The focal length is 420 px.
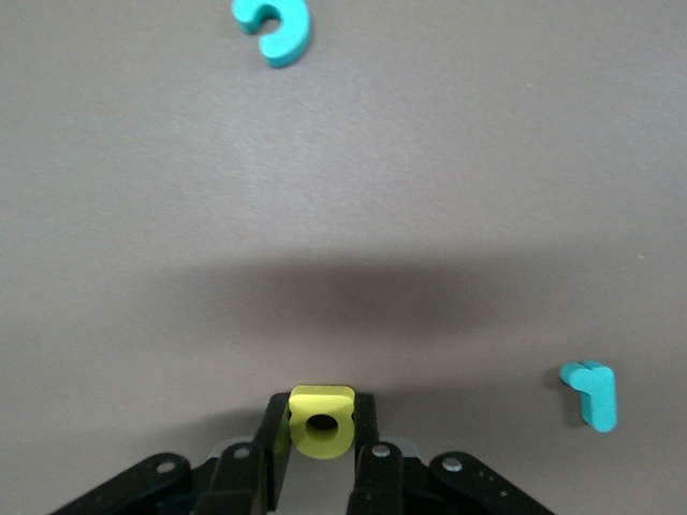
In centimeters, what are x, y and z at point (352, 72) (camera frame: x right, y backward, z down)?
(0.2, -14.7, -6.7)

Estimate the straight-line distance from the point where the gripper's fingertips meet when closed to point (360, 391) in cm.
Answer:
2.1

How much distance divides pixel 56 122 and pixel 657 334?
0.775 ft

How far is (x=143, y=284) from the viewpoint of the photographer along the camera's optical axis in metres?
0.15

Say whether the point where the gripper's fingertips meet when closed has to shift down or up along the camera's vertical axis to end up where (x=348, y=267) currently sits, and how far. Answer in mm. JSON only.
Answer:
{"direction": "up", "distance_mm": 60}

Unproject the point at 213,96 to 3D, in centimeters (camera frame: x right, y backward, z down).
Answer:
(-4.7, -14.7, -5.9)

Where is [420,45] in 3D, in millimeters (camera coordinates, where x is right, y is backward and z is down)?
(26, -146, -77)

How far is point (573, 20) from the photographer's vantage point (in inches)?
5.75

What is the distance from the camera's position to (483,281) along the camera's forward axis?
155 mm

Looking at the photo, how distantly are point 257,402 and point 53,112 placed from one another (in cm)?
12.8

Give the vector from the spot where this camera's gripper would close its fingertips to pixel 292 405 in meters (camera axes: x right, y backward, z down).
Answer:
(-0.009, 0.013, -0.010)

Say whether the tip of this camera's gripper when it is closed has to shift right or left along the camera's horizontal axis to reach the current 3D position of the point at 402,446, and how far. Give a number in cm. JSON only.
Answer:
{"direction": "right", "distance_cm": 3.1}

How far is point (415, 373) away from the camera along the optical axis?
0.520 ft

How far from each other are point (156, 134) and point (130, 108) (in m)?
0.01

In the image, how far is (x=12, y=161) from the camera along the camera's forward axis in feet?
0.48

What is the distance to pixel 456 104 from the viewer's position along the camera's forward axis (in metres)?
0.15

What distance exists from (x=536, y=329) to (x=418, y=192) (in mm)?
69

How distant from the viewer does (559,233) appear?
0.15m

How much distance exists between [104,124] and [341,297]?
0.345 feet

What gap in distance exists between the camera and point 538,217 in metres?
0.15

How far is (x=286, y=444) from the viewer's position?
5.90 inches

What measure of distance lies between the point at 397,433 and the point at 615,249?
10.8cm
